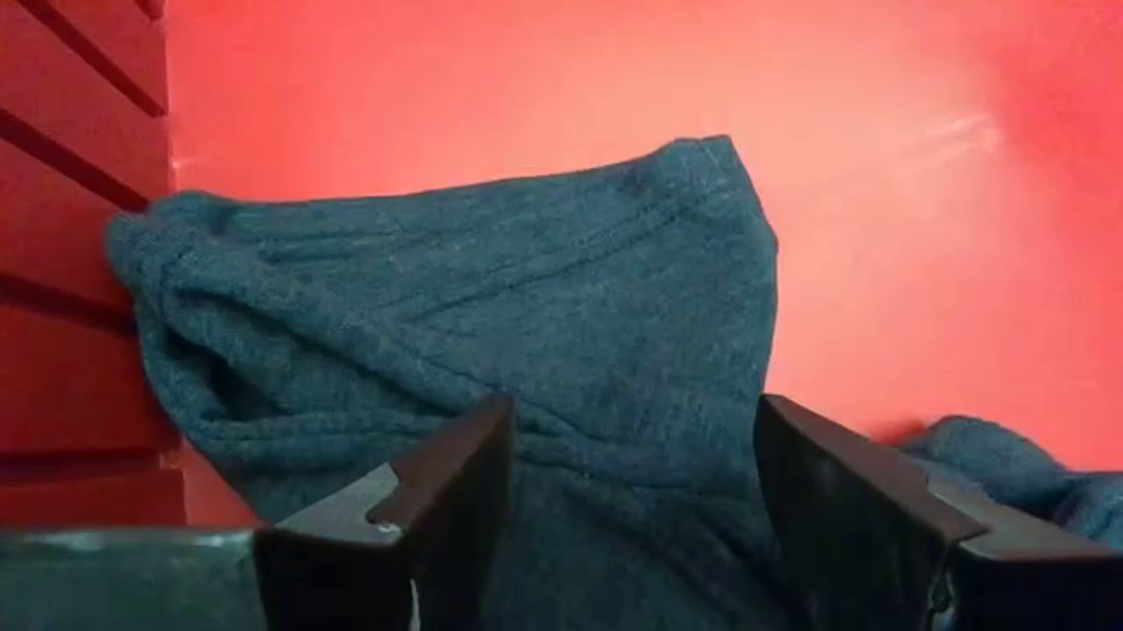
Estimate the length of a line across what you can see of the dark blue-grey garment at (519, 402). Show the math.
Real size: about 14.6 cm
Edge pixels: (179, 429), (762, 383)
Size in pixels = sqrt((762 - 179)^2 + (429 - 383)^2) = 585 px
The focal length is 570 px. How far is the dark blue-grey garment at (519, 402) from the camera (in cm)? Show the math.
Distance from the camera = focal length * real size / size in pixels = 570 * 14.6 / 585 = 14.2 cm
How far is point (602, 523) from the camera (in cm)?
13.9
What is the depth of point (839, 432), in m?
0.087
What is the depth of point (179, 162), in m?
0.169
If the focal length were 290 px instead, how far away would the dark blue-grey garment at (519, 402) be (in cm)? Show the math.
Distance from the camera = focal length * real size / size in pixels = 290 * 14.6 / 585 = 7.2 cm
